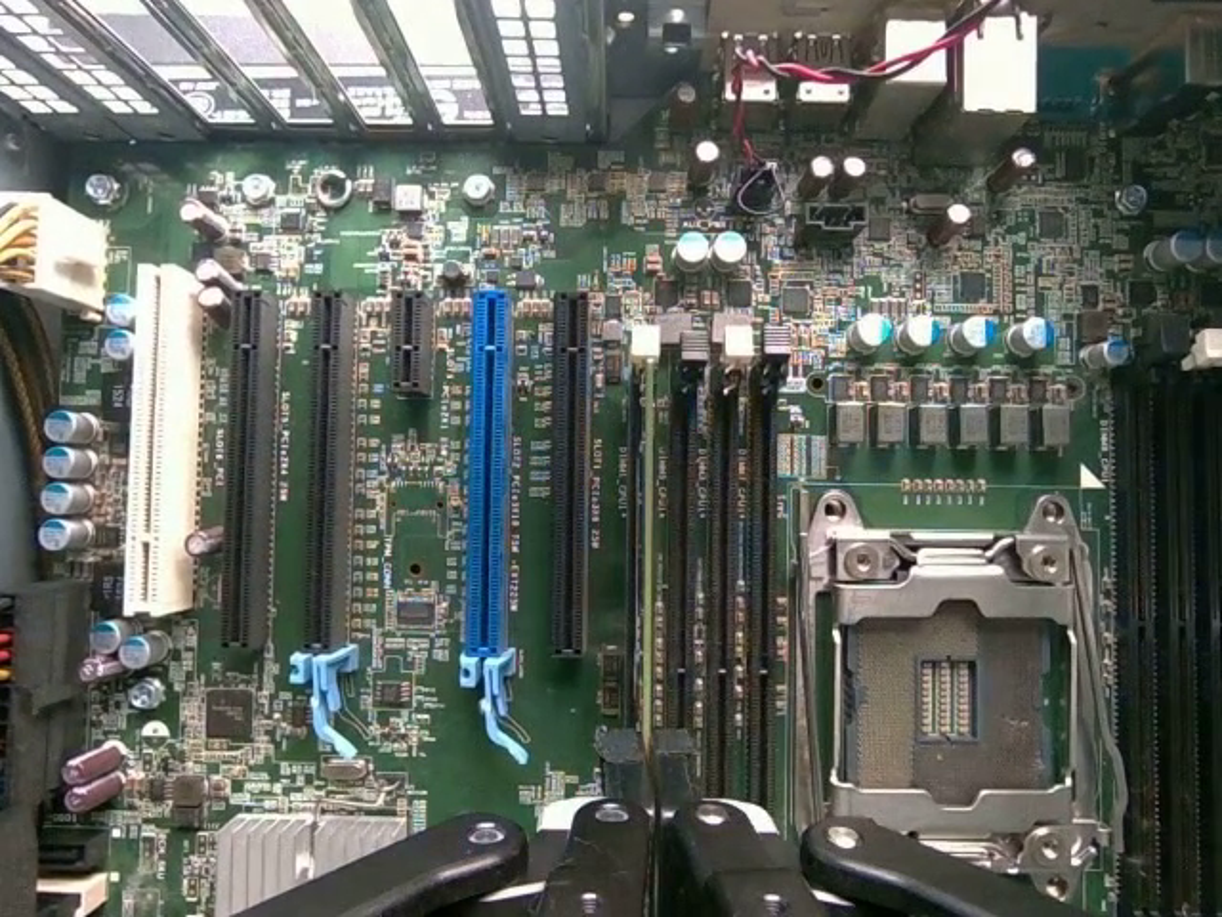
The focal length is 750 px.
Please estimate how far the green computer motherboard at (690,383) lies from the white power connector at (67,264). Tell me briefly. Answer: Around 15.7 cm.
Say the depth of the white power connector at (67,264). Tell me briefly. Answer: 18.4 cm, roughly.
